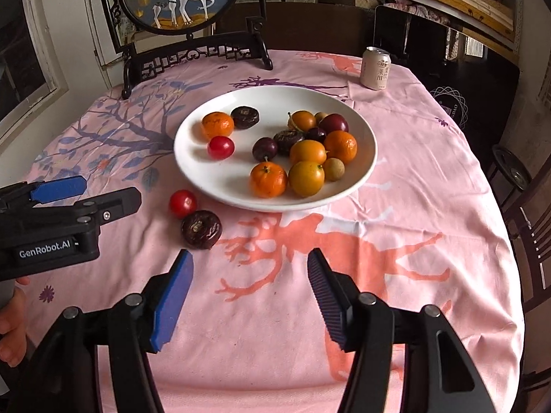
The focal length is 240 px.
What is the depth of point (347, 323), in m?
0.067
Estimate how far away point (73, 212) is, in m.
0.091
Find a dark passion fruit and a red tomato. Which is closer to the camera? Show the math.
Dark passion fruit: pixel (201, 229), depth: about 21.3 cm
Red tomato: pixel (221, 148), depth: about 27.3 cm
Depths: 21.3 < 27.3
Closer to the camera: dark passion fruit
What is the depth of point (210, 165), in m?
0.283
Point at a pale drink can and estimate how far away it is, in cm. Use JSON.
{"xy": [375, 68], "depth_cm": 39.1}
